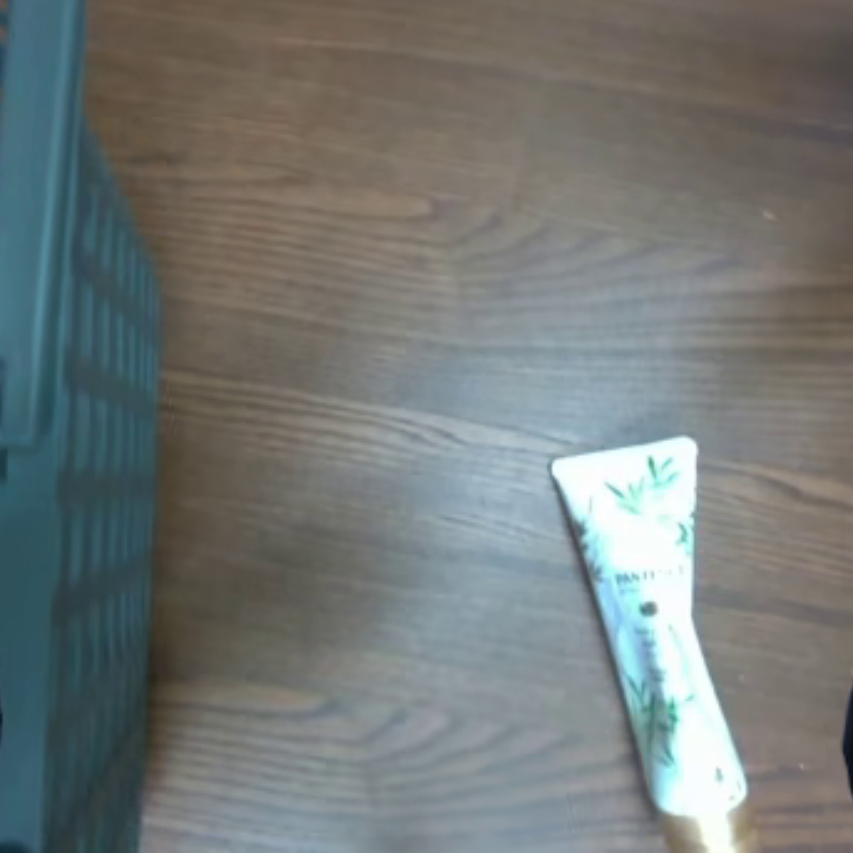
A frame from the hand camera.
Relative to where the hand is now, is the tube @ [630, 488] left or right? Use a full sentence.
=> The side of the gripper that the tube @ [630, 488] is on is the right.
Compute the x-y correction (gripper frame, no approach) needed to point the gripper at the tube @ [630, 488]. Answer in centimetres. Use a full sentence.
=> The gripper should go 11.9 cm to the right and 15.9 cm down.
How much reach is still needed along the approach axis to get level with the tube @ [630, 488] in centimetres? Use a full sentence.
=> Only counting the approach direction, the tube @ [630, 488] is forward of the fingertip plane by 30.0 cm.
